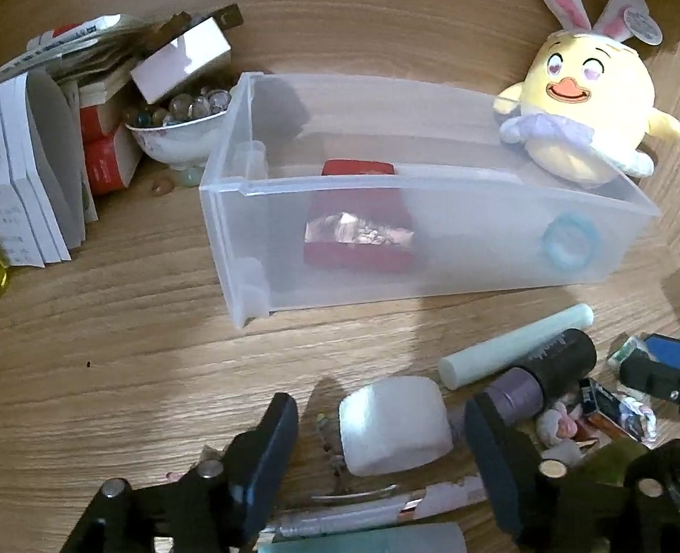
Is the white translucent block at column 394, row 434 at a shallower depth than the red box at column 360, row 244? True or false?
True
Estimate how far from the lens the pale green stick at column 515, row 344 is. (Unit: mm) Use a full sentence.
From where the picture was taken, the pale green stick at column 515, row 344 is about 150 mm away.
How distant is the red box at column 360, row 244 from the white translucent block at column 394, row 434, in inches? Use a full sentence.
The 3D distance between the white translucent block at column 394, row 434 and the red box at column 360, row 244 comes to 3.0 in.
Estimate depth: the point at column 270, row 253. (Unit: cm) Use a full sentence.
The depth of the point at column 270, row 253 is 13.8 cm.
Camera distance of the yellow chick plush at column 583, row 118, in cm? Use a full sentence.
The range from the camera to the yellow chick plush at column 583, row 118 is 24.5 cm.
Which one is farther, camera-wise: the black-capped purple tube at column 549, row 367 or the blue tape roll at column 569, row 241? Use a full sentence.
Seen from the camera, of the black-capped purple tube at column 549, row 367 and the blue tape roll at column 569, row 241 the further one is the blue tape roll.
